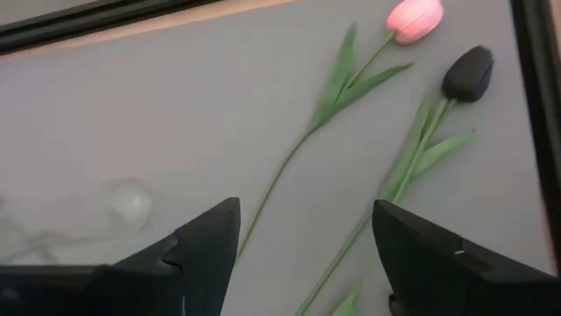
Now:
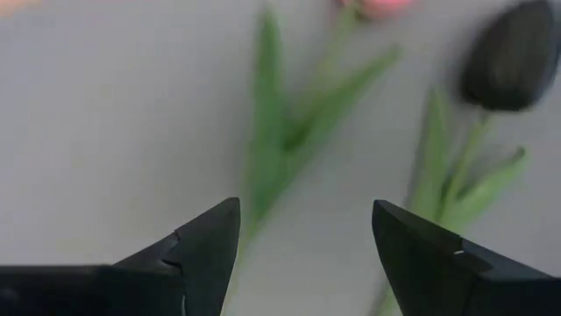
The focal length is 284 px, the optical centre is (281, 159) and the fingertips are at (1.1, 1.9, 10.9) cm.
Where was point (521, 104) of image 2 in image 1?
[472, 101]
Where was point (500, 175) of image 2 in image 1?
[458, 140]
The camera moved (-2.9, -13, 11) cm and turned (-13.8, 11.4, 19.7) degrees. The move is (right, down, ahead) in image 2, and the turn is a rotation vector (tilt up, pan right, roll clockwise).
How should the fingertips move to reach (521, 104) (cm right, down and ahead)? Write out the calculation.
Match in image 1: (472, 101)
Lens distortion: small
Without the rotation = (472, 101) rotated by (13.8, -11.4, -19.7) degrees = (373, -18)
Parallax in x = 373 - 521 = -148 px
Pixels from centre = 373 - 281 = 92 px
Depth = (focal length * move right - pixels from centre * move ahead) / parallax = (284 * (-2.9) - 92 * 11) / (-148) = (-823.6 - 1012) / (-148) = -1835.6 / (-148) = 12.4 cm
Right of the camera = (x - centre x) * depth / focal length = (521 - 281) * 12.4 / 284 = 10.5 cm
Down from the camera = (y - centre y) * depth / focal length = (104 - 159) * 12.4 / 284 = -2.4 cm
Offset = (right, down, depth) - fingertips = (10.5, -2.4, 12.4) - (1.1, 1.9, 10.9) = (9.4, -4.3, 1.5) cm
Between the fingers? no
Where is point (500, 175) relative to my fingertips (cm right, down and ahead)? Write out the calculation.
Match in image 1: (458, 140)
Lens distortion: small
Without the rotation = (458, 140) rotated by (13.8, -11.4, -19.7) degrees = (370, 26)
Parallax in y = 26 - 175 = -149 px
Pixels from centre = 26 - 159 = -133 px
Depth = (focal length * move down - pixels from centre * move ahead) / parallax = (284 * (-13) - (-133) * 11) / (-149) = (-3692 - (-1463)) / (-149) = -2229 / (-149) = 15.0 cm
Right of the camera = (x - centre x) * depth / focal length = (500 - 281) * 15.0 / 284 = 11.6 cm
Down from the camera = (y - centre y) * depth / focal length = (175 - 159) * 15.0 / 284 = 0.8 cm
Offset = (right, down, depth) - fingertips = (11.6, 0.8, 15.0) - (1.1, 1.9, 10.9) = (10.5, -1.1, 4.1) cm
Between the fingers? no
